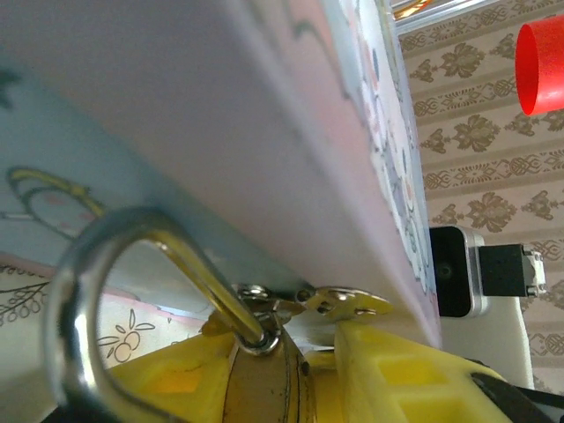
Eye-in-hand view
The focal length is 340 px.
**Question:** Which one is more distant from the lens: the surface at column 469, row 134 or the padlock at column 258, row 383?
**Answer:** Of the surface at column 469, row 134 and the padlock at column 258, row 383, the more distant from the viewpoint is the surface at column 469, row 134.

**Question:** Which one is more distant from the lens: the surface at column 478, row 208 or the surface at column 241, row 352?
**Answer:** Of the surface at column 478, row 208 and the surface at column 241, row 352, the more distant from the viewpoint is the surface at column 478, row 208.

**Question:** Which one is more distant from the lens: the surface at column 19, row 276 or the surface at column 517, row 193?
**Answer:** Of the surface at column 19, row 276 and the surface at column 517, row 193, the more distant from the viewpoint is the surface at column 517, row 193.

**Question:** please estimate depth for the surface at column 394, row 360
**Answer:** The photo places the surface at column 394, row 360 at a depth of 7.0 cm.

